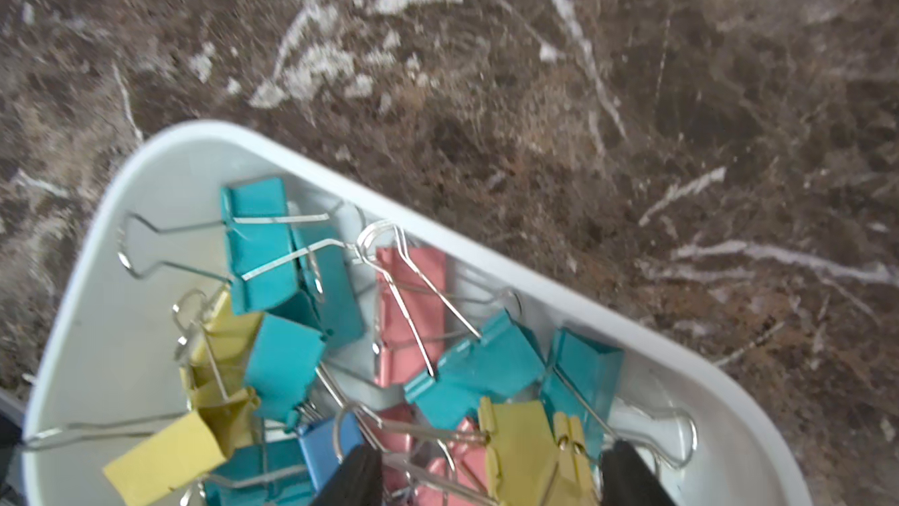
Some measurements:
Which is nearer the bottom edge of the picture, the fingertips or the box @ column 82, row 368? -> the fingertips
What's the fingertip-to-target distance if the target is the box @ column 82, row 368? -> roughly 172mm
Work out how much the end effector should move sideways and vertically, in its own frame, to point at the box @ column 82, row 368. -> 155mm left, then 38mm down
